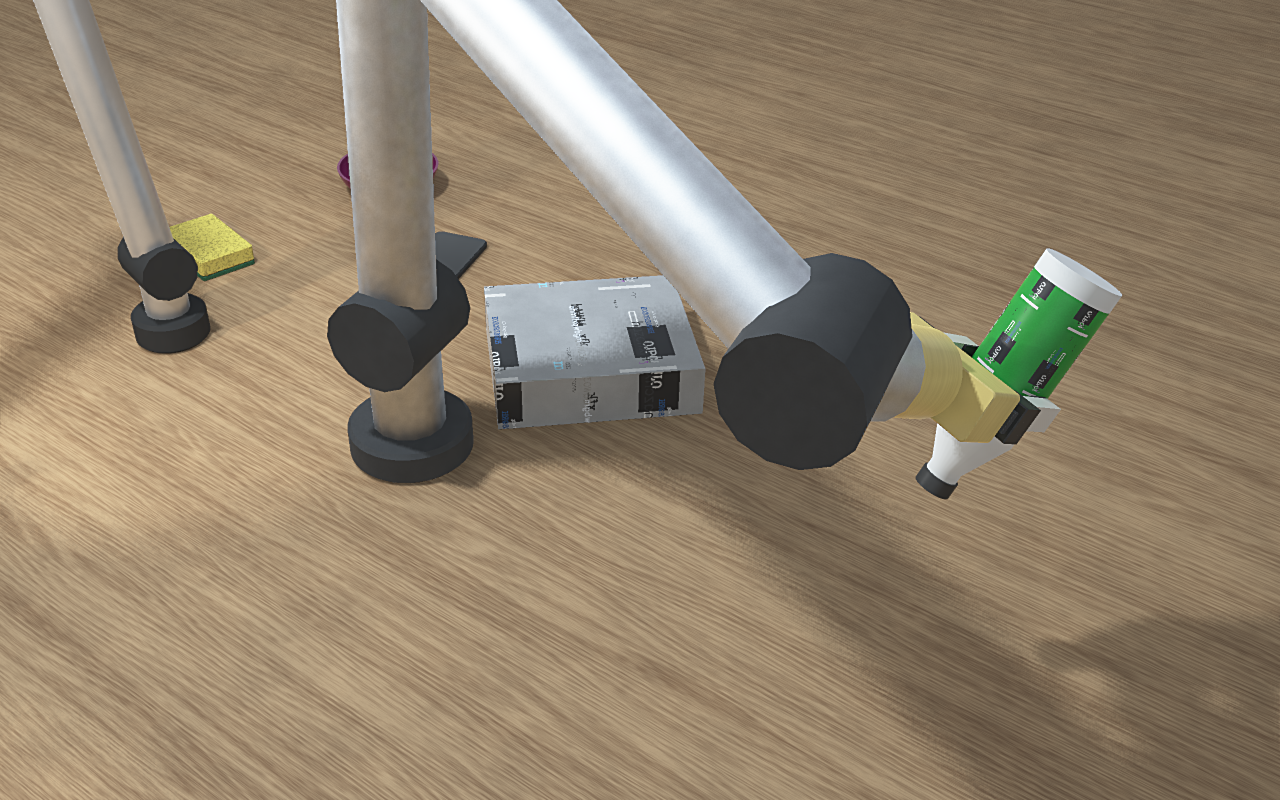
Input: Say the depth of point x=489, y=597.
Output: approx. 1.12 m
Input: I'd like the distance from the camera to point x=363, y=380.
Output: approx. 1.19 m
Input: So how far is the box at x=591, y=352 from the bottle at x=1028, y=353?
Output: approx. 0.51 m
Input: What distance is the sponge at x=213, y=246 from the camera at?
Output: approx. 1.55 m
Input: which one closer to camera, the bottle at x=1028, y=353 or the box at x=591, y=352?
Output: the bottle
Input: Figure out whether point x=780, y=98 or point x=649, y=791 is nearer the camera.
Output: point x=649, y=791
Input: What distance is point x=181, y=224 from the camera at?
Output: approx. 1.59 m
